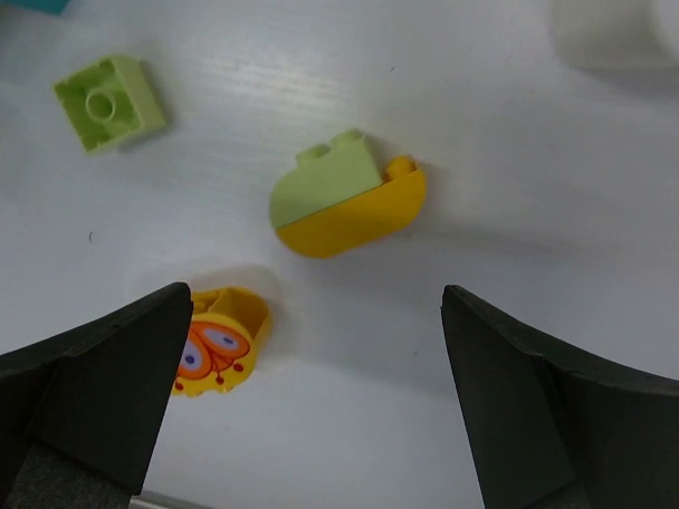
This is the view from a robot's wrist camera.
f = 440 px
Input: Point to a lime green lego, then give the depth in millimeters.
Output: x=111, y=105, 186 millimetres
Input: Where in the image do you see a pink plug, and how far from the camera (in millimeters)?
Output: not found
Input: Where in the image can you see a yellow butterfly-print lego?
Output: x=216, y=346
